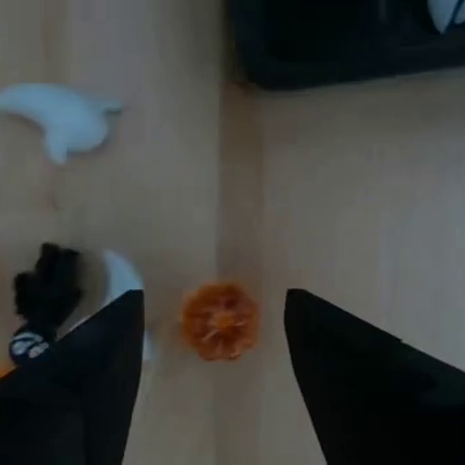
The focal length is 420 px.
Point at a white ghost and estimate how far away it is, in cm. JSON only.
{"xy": [57, 116], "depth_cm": 12.2}
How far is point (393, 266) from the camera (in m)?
0.14
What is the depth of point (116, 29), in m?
0.13
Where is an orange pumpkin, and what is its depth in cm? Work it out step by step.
Location: (220, 320)
Edges: (219, 282), (219, 359)
Apparent size = 359 - 282 = 77 px
Real size ≈ 2.3 cm
Distance = focal length * real size / apparent size = 420 * 2.3 / 77 = 12.5 cm
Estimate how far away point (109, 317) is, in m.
0.09
